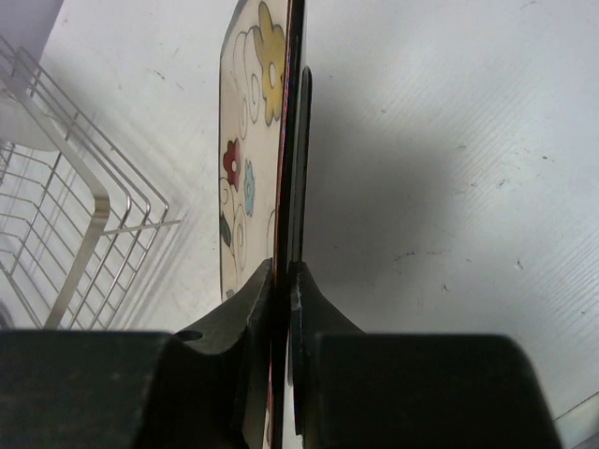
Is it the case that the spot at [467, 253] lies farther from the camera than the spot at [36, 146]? no
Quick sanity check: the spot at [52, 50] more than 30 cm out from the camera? yes
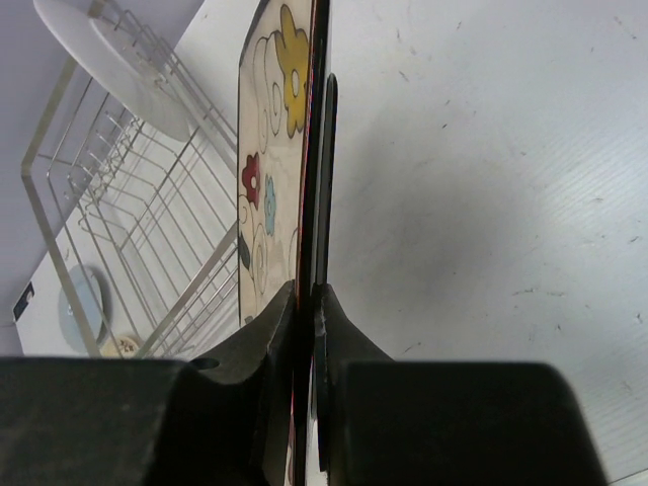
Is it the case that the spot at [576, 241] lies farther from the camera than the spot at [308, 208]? yes
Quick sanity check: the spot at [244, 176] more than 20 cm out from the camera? yes
